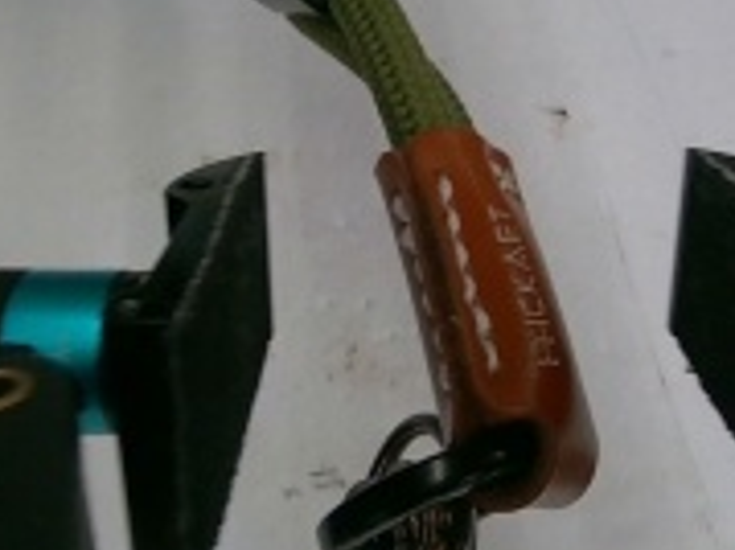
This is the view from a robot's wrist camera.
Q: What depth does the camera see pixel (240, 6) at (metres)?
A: 0.298 metres
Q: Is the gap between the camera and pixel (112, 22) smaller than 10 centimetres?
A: no
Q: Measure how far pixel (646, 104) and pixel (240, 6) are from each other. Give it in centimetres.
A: 14.5 centimetres
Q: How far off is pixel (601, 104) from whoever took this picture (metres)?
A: 0.304 metres
